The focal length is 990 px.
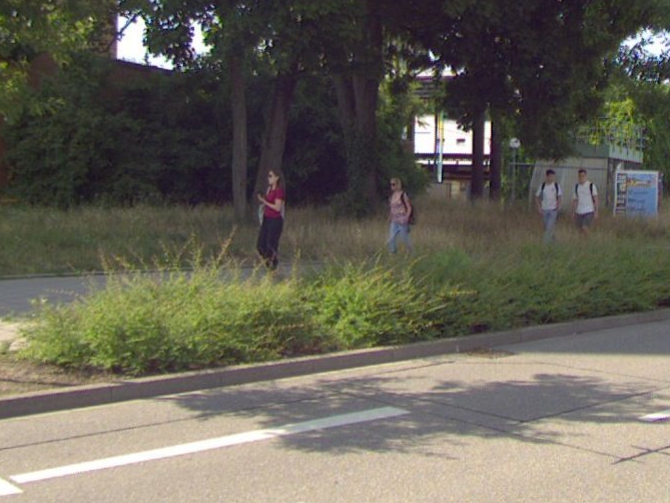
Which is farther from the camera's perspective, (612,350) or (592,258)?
(592,258)

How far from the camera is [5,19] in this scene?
744 centimetres

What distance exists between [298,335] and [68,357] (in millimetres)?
2255

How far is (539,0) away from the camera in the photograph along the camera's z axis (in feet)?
68.0

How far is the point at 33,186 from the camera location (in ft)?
88.5

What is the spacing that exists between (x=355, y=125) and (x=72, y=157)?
25.8 feet

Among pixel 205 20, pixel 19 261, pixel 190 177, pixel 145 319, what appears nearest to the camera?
pixel 145 319

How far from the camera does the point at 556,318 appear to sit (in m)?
11.8

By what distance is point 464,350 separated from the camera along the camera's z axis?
10196 mm

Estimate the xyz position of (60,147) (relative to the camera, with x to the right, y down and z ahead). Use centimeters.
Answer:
(-730, -268, 2671)

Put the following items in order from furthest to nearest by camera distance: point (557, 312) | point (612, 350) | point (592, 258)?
point (592, 258) > point (557, 312) > point (612, 350)

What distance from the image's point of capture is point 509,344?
10569 millimetres

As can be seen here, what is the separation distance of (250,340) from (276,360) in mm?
339

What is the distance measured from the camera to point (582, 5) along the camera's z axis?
20532 millimetres

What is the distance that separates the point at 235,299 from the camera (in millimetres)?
9282

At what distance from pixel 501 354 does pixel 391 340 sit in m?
1.13

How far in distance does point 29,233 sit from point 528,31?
33.9 feet

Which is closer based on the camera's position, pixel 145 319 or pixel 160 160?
pixel 145 319

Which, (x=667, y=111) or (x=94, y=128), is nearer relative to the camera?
(x=667, y=111)

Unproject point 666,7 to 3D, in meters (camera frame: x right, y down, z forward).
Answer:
(5.41, -3.81, 15.86)

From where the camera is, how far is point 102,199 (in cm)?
2504

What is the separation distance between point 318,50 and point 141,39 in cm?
347

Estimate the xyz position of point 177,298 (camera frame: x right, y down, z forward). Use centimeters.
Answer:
(-148, 42, 953)
